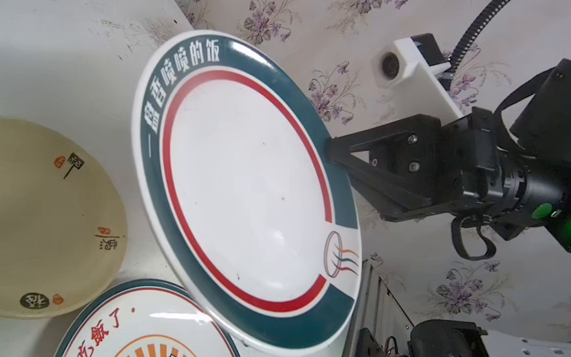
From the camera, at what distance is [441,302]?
2.547 feet

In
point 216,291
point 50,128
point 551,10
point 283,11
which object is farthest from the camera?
point 283,11

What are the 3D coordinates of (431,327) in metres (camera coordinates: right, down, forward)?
(0.169, 0.168, 0.452)

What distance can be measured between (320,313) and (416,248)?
2.034 ft

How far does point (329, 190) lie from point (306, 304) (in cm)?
8.7

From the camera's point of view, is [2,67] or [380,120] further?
[380,120]

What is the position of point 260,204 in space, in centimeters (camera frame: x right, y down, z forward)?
(-1.7, 1.5, 20.8)

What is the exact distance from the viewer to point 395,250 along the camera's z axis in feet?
2.544

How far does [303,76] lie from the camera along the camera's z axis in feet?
2.466

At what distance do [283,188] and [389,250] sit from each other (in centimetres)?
60.6

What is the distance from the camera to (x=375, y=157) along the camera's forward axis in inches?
12.12

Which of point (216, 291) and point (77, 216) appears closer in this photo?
point (216, 291)

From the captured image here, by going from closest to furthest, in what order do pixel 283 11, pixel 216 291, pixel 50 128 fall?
pixel 216 291
pixel 50 128
pixel 283 11

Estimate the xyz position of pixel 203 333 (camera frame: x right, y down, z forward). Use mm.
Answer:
(-75, 131, 295)

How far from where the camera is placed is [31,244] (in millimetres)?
211

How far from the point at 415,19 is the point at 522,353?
51.7 centimetres

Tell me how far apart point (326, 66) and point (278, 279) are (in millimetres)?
614

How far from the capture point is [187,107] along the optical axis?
0.177m

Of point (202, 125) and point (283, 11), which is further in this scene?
point (283, 11)

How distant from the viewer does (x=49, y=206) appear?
0.779ft

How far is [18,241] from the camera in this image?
8.05 inches

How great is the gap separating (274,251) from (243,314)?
5.4cm

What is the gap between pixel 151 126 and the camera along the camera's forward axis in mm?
144
